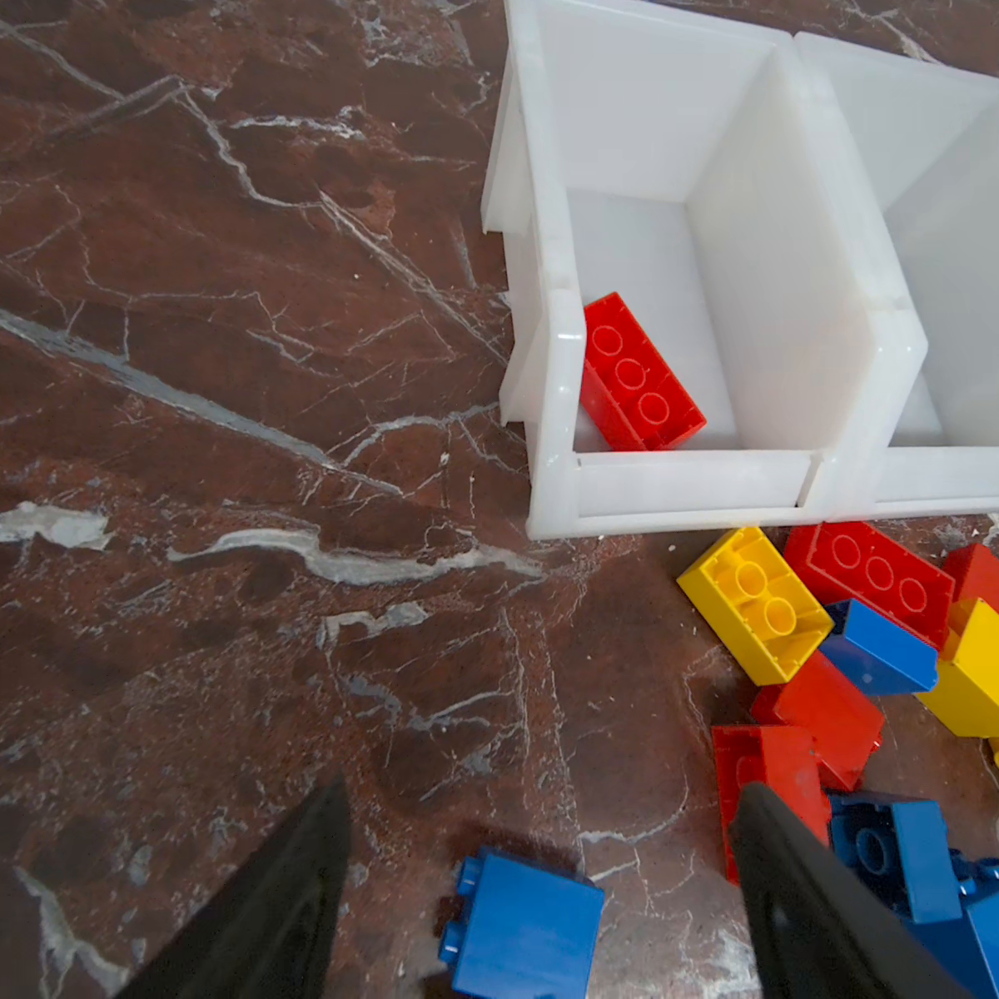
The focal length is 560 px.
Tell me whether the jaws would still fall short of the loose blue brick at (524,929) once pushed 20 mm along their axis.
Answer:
yes
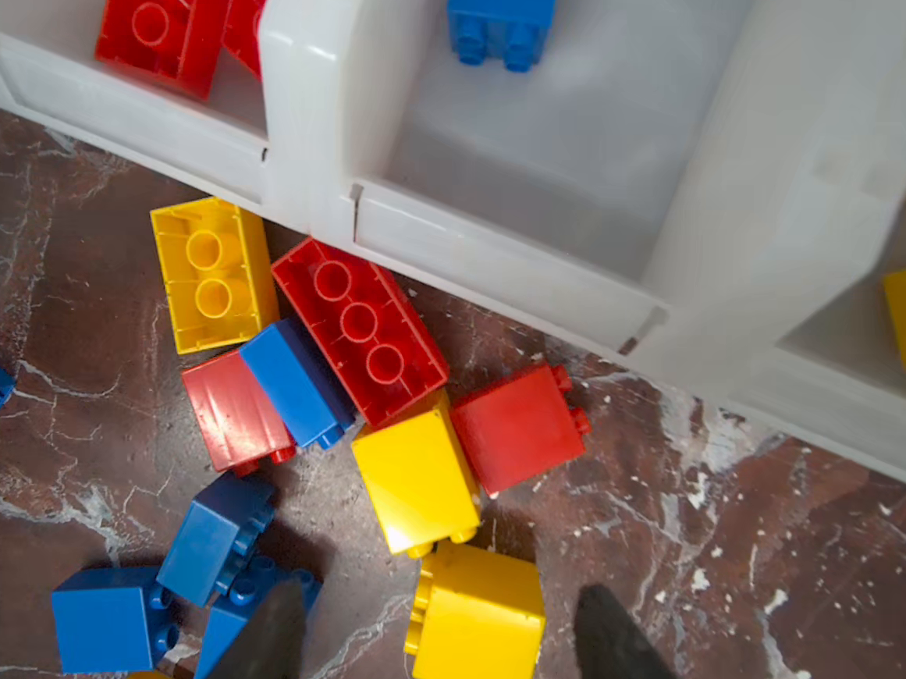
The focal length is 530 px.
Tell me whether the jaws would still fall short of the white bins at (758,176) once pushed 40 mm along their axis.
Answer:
yes
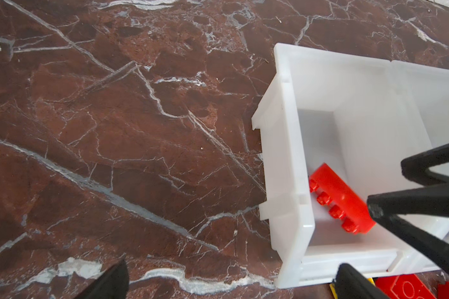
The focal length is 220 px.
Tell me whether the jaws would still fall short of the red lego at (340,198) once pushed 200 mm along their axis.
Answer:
no
